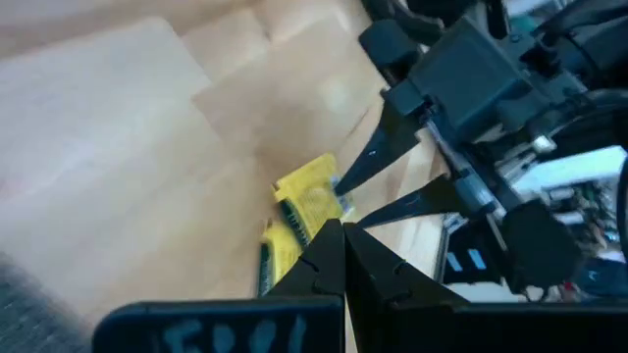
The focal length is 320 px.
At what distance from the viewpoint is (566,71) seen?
0.165 m

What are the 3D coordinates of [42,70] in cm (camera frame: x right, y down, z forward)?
(-10.8, -4.3, 12.4)

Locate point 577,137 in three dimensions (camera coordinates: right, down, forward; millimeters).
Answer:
(309, -49, 373)

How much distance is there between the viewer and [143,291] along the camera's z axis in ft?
0.430

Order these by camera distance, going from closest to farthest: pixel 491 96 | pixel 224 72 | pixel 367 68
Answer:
pixel 491 96 → pixel 224 72 → pixel 367 68

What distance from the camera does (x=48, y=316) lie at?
0.352ft

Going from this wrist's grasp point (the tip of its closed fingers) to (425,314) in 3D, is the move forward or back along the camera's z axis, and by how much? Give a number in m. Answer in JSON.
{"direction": "back", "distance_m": 0.063}

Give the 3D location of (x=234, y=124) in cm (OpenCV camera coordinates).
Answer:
(-5.0, -3.3, 19.1)

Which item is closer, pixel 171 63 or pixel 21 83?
pixel 21 83

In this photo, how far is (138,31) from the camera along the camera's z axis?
15.9 cm

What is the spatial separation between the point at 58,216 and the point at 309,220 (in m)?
0.128

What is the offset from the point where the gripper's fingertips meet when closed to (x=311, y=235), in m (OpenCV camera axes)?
(-0.013, 0.017, 0.093)

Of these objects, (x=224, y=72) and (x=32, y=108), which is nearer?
(x=32, y=108)

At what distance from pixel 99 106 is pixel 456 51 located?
163 millimetres

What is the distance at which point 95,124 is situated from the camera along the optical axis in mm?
134

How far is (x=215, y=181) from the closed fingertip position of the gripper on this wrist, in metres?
0.091

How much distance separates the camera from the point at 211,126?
178 mm

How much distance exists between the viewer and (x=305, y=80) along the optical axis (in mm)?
260

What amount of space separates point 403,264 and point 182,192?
0.390 ft

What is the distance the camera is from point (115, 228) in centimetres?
12.9

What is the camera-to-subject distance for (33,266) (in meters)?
0.108

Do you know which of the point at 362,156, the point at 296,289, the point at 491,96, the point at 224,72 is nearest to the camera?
the point at 296,289

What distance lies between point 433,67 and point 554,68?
0.223ft

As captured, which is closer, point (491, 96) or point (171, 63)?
point (491, 96)

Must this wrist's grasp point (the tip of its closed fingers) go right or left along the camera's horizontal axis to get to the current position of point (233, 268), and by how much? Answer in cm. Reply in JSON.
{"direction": "left", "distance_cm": 5.4}

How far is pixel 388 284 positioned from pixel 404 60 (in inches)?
6.96

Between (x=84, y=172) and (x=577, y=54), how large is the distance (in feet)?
0.791
